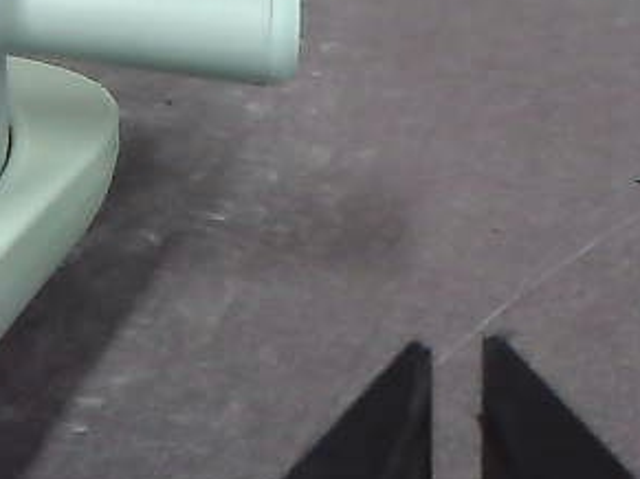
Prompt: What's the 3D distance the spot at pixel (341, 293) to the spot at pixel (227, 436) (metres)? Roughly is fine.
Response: 0.08 m

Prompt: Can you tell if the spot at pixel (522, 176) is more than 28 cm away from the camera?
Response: yes

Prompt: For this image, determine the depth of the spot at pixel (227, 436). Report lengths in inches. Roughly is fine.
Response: 12 in

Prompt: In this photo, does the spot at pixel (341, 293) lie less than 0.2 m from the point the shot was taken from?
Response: no

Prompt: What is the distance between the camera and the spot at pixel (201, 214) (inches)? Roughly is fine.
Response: 16 in

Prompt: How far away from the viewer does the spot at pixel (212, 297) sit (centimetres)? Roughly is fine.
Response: 36 cm

